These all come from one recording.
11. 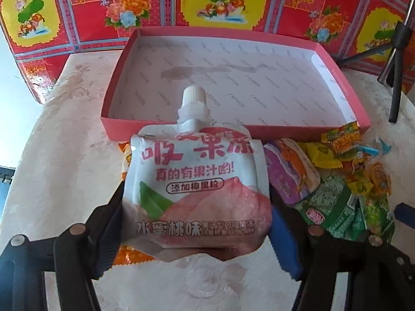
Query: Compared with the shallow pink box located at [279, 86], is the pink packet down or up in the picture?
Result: Down.
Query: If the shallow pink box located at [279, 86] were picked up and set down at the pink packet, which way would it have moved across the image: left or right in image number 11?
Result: Left.
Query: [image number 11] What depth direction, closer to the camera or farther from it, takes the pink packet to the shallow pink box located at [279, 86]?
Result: Farther.
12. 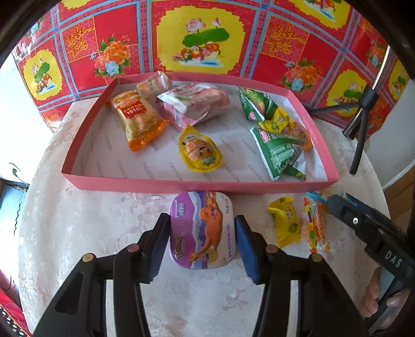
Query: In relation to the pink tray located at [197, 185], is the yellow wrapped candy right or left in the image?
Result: Right.
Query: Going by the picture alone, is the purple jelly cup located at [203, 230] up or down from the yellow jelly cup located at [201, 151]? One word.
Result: Down.
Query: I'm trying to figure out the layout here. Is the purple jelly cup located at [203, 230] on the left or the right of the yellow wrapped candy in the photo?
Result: Left.
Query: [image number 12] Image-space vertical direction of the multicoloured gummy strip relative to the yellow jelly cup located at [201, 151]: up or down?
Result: Down.
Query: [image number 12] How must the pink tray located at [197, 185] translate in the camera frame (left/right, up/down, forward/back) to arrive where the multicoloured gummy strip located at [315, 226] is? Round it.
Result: Right by 4 inches, then down by 1 inch, then back by 1 inch.
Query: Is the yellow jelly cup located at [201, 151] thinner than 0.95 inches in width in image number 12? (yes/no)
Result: No.
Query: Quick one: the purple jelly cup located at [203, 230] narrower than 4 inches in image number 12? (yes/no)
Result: Yes.
